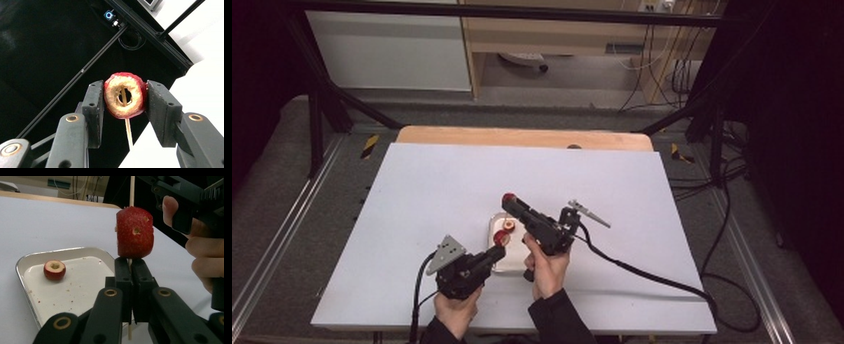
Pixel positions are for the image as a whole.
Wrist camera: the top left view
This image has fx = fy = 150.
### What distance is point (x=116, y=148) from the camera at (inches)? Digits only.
49.8

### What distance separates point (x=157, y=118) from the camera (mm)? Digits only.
84

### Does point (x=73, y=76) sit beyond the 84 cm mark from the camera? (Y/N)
Y.

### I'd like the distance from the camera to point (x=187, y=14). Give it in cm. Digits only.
110.0

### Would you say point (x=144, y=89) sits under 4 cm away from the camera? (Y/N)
N.

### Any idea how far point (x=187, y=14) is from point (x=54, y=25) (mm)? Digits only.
1063

